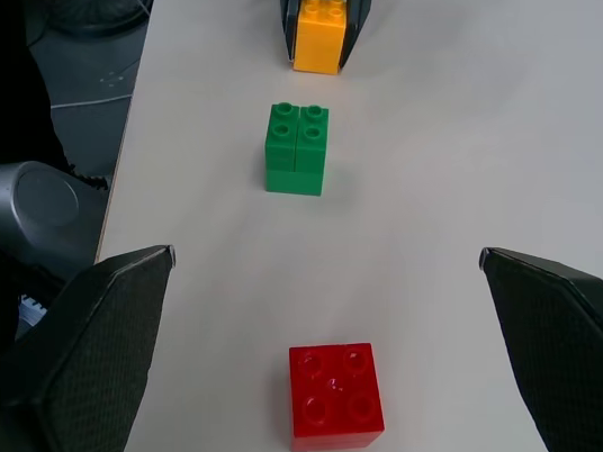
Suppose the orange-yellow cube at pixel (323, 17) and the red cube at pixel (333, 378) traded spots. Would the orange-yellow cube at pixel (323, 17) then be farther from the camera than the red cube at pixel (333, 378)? no
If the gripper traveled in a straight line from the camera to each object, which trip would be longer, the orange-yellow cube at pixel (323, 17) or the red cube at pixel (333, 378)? the orange-yellow cube
